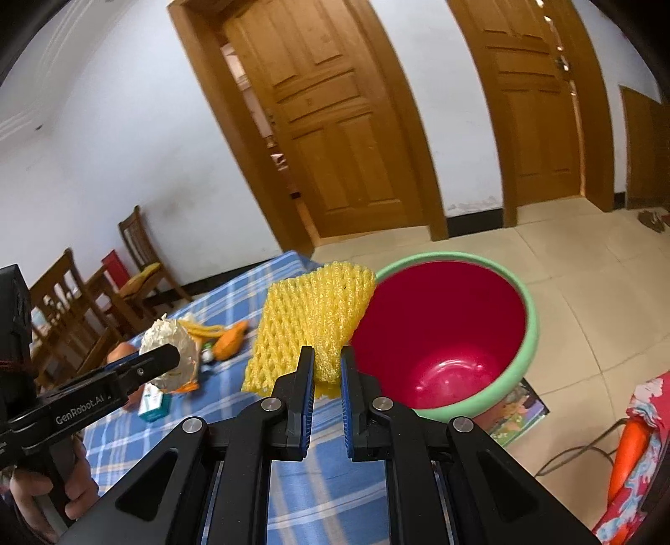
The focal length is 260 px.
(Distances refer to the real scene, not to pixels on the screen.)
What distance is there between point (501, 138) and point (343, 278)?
1.342 meters

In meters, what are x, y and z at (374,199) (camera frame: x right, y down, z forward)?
(0.283, -0.549, 1.557)

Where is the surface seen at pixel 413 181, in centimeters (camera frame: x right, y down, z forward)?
(48.7, -61.3, 136.4)

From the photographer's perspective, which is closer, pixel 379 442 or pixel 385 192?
pixel 379 442

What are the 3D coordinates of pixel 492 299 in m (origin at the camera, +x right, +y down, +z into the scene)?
(0.235, 0.019, 0.320)

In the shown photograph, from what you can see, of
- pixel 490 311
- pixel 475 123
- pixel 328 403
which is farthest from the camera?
pixel 475 123

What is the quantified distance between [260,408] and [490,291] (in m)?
0.349

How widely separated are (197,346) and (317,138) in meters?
1.477

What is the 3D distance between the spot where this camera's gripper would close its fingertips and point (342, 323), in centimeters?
1.9

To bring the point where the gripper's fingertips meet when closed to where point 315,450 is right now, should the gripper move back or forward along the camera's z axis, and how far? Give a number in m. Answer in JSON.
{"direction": "forward", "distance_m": 0.060}

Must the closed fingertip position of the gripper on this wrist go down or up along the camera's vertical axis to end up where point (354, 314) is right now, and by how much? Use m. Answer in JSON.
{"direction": "up", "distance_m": 0.022}

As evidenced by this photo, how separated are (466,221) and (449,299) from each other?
108.9 centimetres

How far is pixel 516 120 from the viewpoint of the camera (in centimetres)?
98.1

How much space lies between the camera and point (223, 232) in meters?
1.591

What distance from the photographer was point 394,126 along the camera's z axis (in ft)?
3.888

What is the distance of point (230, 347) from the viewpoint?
31.8 centimetres

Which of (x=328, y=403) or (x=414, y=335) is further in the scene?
(x=414, y=335)

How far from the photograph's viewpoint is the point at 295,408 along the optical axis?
0.075 metres

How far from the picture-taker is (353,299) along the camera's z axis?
0.140 metres

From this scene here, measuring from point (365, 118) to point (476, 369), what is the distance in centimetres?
135.3

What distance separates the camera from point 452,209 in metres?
1.229

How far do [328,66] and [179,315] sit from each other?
4.728 ft

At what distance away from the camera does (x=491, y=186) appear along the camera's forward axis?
1.089 m

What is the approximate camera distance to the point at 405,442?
0.191 ft

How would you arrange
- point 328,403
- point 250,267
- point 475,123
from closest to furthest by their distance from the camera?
point 328,403, point 475,123, point 250,267

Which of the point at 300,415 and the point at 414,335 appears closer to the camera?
the point at 300,415

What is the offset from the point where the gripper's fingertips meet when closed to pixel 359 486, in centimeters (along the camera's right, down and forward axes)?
(2.2, 11.3, 2.2)
